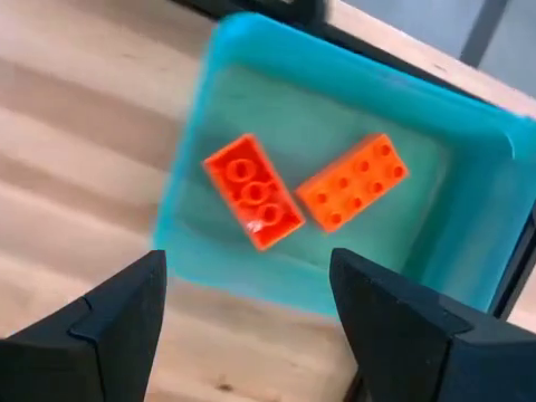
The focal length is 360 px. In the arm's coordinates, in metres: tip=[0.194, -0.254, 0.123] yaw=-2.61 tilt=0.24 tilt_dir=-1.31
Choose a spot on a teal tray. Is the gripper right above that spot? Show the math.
Teal tray: at (479, 145)
Going straight down, the gripper lands at: (221, 205)
Offset right in the picture: about 0.158 m
Offset up in the picture: about 0.038 m
Picture right, in the arm's axes = (cos(yaw), sin(yaw)) = (cos(-2.61), sin(-2.61)) = (-0.862, -0.507)
Picture up, in the arm's axes = (-sin(yaw), cos(yaw)) = (0.507, -0.862)
Move = offset right * picture right + offset up * picture up = 0.158 * (-0.862, -0.507) + 0.038 * (0.507, -0.862) = (-0.117, -0.113) m
Target = tip + move = (0.194, -0.254) + (-0.117, -0.113) = (0.077, -0.367) m
Distance to move = sqrt((-0.117)^2 + (-0.113)^2) = 0.163 m
Lined up (within 0.02 m)? 0.163 >= 0.02, so no
